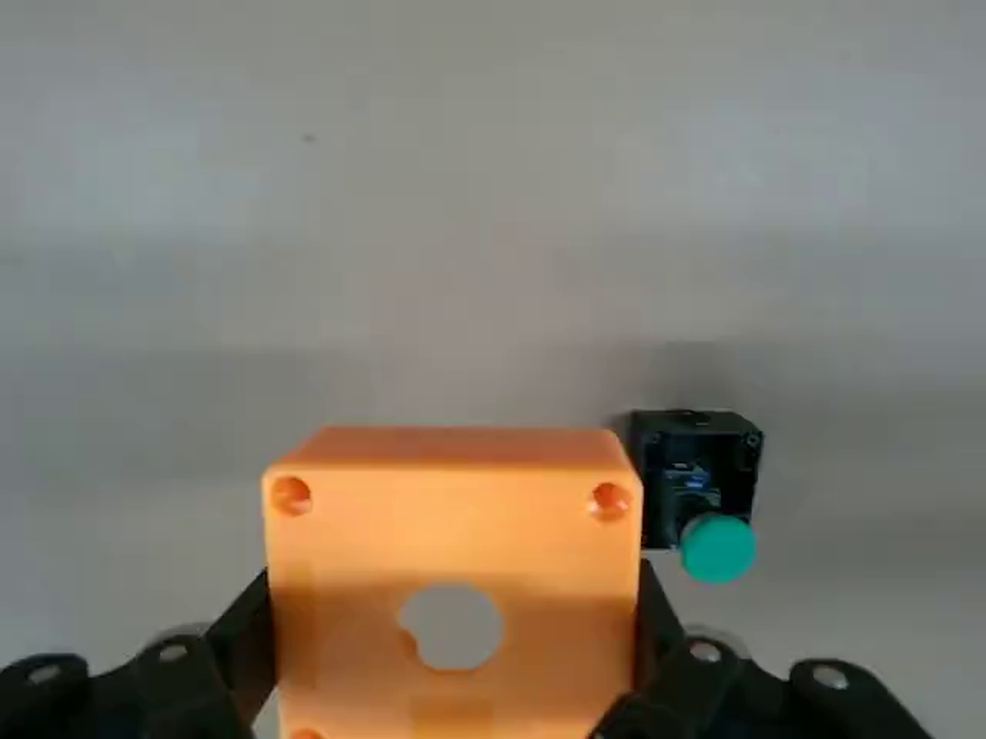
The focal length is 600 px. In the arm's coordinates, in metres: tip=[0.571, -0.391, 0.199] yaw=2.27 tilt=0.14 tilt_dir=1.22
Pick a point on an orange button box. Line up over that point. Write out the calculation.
Orange button box: at (453, 531)
Where the gripper would land: (464, 571)
Gap right in the picture ≈ -0.002 m
Gap up in the picture ≈ 0.029 m
Picture right, in the arm's axes = (cos(yaw), sin(yaw)) = (cos(2.27), sin(2.27)) = (-0.644, 0.765)
Picture up, in the arm's axes = (-sin(yaw), cos(yaw)) = (-0.765, -0.644)
Move = gap right · picture right + gap up · picture up = -0.002 · (-0.644, 0.765) + 0.029 · (-0.765, -0.644) = (-0.021, -0.020) m
New position = tip + move = (0.571, -0.391) + (-0.021, -0.020) = (0.550, -0.411) m
Distance to move = √((-0.021)² + (-0.020)²) = 0.029 m
Already lined up (within 0.02 m)? 0.029 ≥ 0.02, so no
